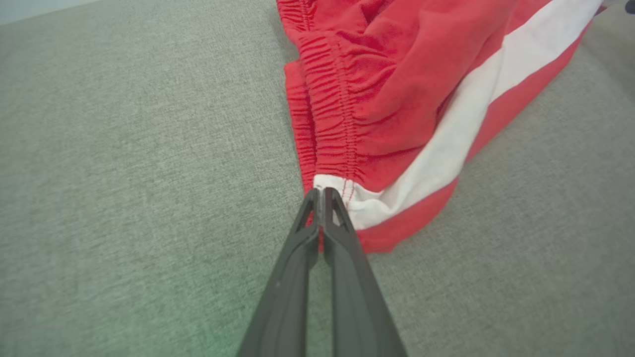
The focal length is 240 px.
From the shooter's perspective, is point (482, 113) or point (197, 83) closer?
point (482, 113)

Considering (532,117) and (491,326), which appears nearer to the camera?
(491,326)

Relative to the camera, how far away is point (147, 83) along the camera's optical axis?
146mm

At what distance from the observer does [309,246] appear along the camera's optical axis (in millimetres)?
78

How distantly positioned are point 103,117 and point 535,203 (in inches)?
9.50

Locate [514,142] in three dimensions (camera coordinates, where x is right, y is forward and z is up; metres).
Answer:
(0.114, 0.137, 0.028)

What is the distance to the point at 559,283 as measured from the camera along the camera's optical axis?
10.7 cm

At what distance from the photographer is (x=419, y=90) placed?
0.112m

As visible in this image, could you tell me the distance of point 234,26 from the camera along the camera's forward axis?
7.04 inches

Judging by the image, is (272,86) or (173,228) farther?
(272,86)

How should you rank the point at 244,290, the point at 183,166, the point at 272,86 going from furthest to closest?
the point at 272,86 > the point at 183,166 > the point at 244,290

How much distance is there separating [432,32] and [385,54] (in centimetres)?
2.4

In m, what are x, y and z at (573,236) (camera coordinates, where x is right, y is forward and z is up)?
(0.129, 0.116, -0.024)

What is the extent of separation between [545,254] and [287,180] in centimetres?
12.9

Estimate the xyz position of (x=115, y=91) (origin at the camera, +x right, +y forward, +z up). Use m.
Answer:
(-0.125, 0.143, 0.061)

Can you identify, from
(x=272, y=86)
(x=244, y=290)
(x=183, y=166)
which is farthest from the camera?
(x=272, y=86)

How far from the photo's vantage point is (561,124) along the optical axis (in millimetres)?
145

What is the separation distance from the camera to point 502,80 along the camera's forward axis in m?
0.147

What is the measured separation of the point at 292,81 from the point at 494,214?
0.411ft

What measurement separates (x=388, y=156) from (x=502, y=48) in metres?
0.111

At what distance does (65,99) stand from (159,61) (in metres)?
0.062

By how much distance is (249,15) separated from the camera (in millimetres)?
188

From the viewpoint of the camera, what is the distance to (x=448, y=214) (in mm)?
116
